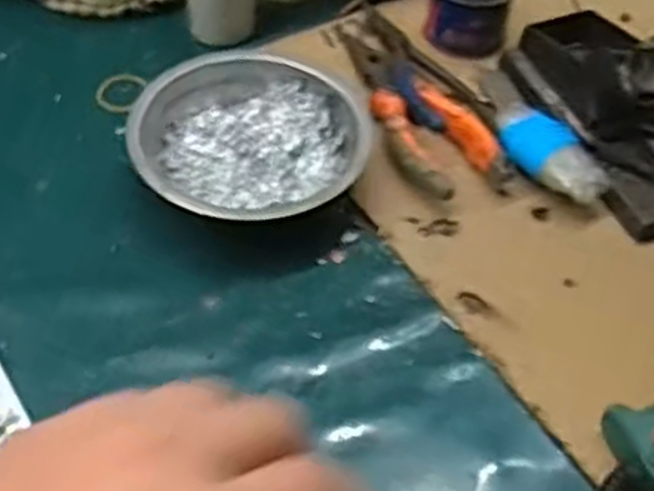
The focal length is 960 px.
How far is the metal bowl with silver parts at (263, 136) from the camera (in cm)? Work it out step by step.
Opposite edges: (123, 136), (373, 136)
Actual size across the view ≈ 14.0 cm
Apparent size = 373 - 123 = 250 px
Distance from the camera = focal length × actual size / apparent size = 960 × 14.0 / 250 = 53.8 cm
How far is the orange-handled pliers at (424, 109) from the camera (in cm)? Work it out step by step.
Opposite edges: (370, 7), (452, 194)
Actual size across the view ≈ 12.2 cm
Apparent size = √((452 - 370)² + (194 - 7)²) = 204 px
Distance from the camera = focal length × actual size / apparent size = 960 × 12.2 / 204 = 57.4 cm
